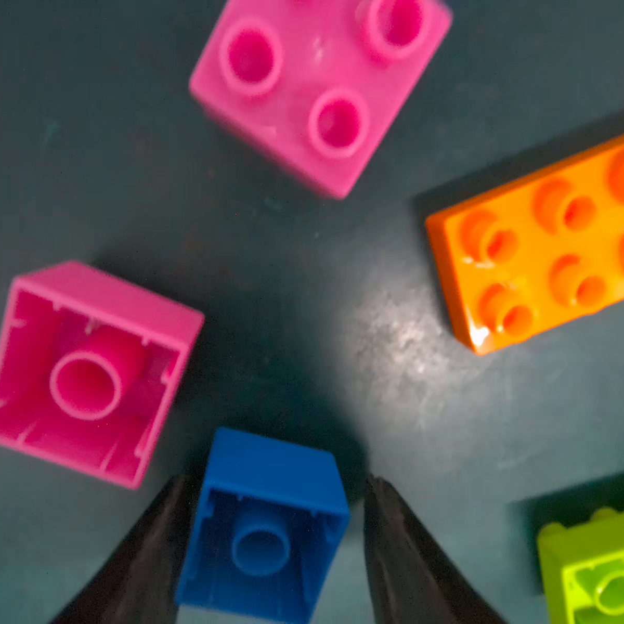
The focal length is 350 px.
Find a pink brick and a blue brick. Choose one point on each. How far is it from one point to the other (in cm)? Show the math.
Pink brick: at (96, 341), depth: about 6.7 cm
Blue brick: at (273, 514), depth: about 7.8 cm
Offset in the image plane: about 5.0 cm
Depth offset = 7.8 - 6.7 = 1.1 cm
Straight-line distance = sqrt(offset in the image plane^2 + depth offset^2) = sqrt(5.0^2 + 1.1^2) = 5.1 cm
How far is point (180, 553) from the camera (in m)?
0.083
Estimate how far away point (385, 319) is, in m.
0.084
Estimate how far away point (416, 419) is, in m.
0.091
